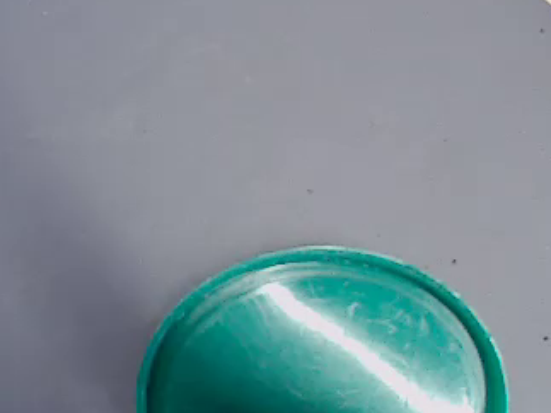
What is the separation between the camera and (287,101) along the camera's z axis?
4.43 inches

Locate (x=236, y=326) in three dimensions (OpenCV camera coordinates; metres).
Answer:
(-0.009, 0.025, 0.099)

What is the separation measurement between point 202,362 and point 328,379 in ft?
0.090

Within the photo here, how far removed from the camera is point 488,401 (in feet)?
0.312

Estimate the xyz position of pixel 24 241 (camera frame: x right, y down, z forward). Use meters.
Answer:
(-0.068, 0.010, 0.104)

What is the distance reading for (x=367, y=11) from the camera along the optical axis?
0.388ft

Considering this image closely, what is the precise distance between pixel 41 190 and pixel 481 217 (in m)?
0.111

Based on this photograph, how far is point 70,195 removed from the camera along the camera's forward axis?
0.107 metres

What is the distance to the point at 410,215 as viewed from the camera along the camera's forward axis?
10.8 centimetres

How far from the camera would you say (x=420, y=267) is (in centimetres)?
10.6

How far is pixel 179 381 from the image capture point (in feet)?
0.317

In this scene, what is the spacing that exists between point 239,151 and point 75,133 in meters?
0.045

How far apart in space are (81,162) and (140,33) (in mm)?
38

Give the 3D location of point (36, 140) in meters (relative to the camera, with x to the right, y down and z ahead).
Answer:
(-0.067, -0.016, 0.109)

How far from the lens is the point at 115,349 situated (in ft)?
0.329

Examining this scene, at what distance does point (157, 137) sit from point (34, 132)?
0.040 metres

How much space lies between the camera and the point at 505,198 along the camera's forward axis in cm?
10.9

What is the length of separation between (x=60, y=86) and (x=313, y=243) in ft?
0.263
